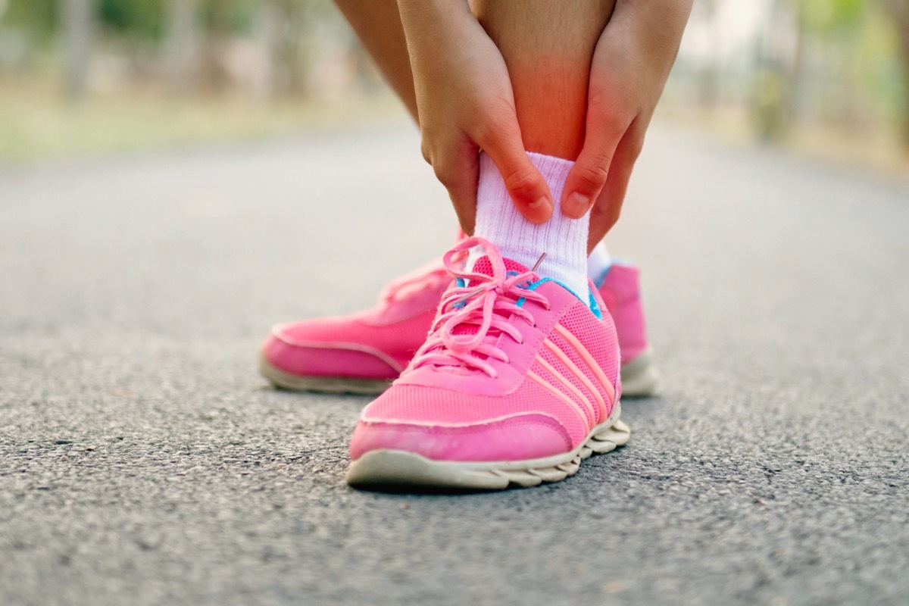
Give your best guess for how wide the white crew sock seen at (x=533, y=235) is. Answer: 92 mm.
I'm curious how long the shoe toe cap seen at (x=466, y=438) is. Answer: 124 mm.
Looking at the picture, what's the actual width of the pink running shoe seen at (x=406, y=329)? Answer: 90 mm.
